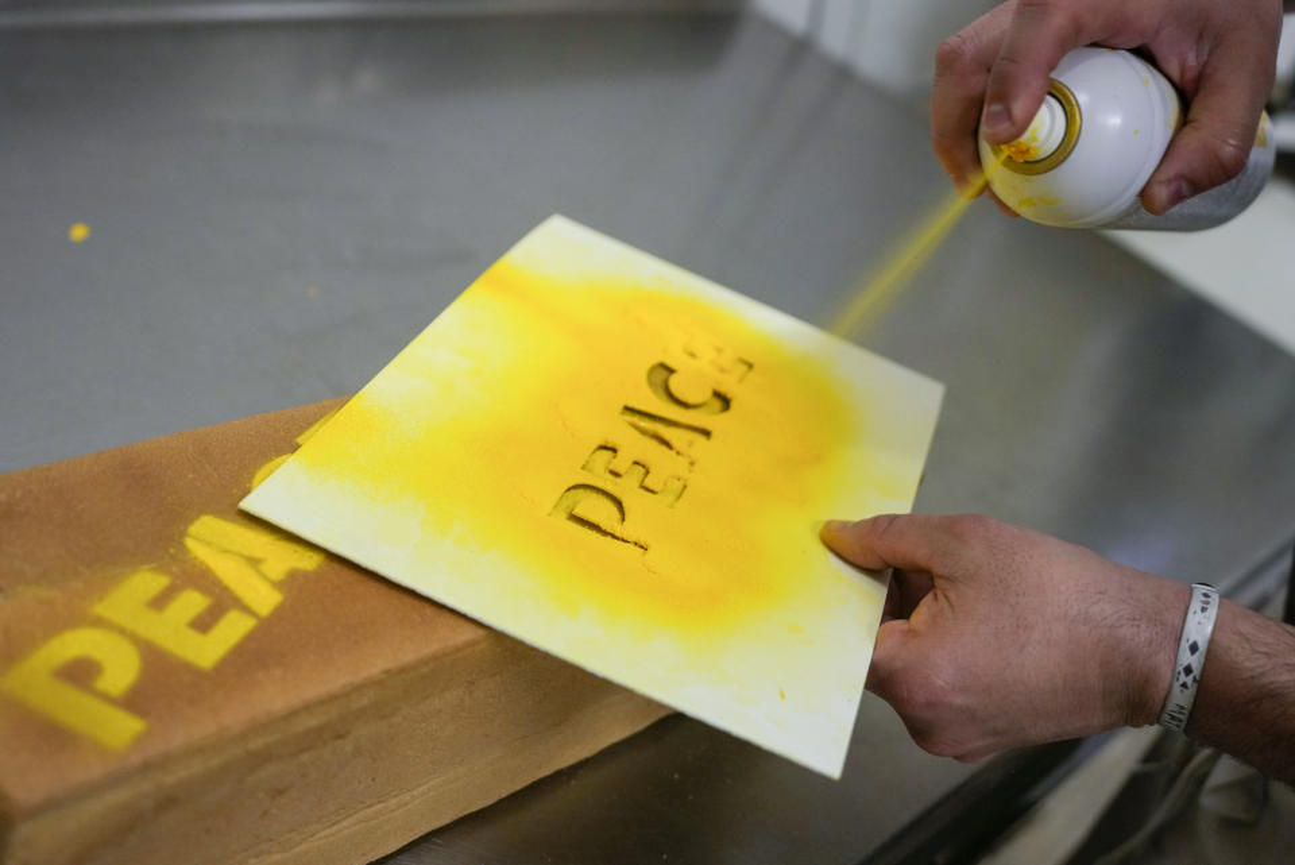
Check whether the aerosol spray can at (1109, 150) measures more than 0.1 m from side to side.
No

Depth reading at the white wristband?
0.685 m

